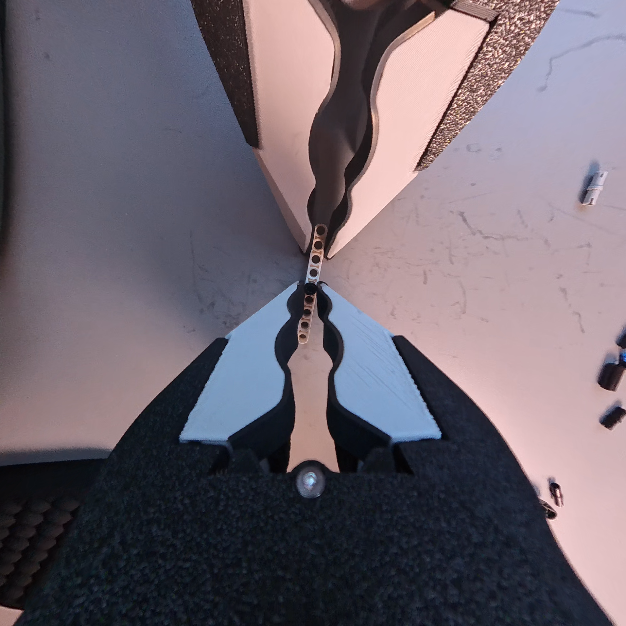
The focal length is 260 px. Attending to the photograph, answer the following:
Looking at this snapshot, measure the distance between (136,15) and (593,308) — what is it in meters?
0.298

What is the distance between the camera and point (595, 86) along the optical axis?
13.1 centimetres

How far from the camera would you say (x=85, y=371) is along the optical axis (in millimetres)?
184

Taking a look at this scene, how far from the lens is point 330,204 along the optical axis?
0.151 meters

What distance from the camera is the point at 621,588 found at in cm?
20.1

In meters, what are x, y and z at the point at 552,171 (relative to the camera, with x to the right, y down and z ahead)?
(0.128, -0.075, 0.141)

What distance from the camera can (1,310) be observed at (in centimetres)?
17.7

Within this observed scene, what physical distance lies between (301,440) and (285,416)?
133 millimetres

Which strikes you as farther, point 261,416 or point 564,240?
point 564,240

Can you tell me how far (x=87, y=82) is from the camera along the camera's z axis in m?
0.143

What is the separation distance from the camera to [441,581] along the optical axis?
0.040 metres

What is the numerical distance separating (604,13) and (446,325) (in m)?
0.164

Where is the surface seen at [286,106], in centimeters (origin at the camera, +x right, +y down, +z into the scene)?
(-0.9, -6.7, 8.6)

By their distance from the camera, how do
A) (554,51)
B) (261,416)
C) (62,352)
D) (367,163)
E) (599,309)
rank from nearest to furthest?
(261,416) < (367,163) < (554,51) < (599,309) < (62,352)

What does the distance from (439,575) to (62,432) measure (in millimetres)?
263

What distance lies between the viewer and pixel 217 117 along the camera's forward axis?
14.4 centimetres

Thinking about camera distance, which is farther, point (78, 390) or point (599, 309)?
point (78, 390)

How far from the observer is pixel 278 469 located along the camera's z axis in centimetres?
19.3

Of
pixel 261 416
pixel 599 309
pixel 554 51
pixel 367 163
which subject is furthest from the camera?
pixel 599 309

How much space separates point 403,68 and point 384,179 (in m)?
0.034

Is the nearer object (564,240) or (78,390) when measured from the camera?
(564,240)

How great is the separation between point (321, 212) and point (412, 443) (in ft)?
0.418

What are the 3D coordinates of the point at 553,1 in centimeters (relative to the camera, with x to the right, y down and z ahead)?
(6.0, -7.7, 6.5)
